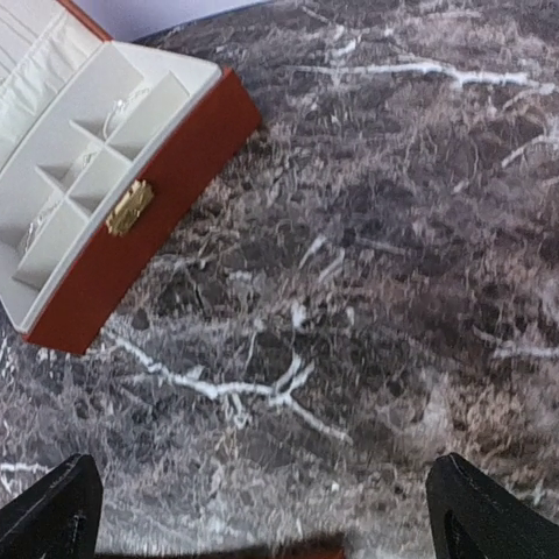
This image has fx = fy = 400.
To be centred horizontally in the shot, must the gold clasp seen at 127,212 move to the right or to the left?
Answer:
right
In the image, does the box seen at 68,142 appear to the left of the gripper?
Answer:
yes
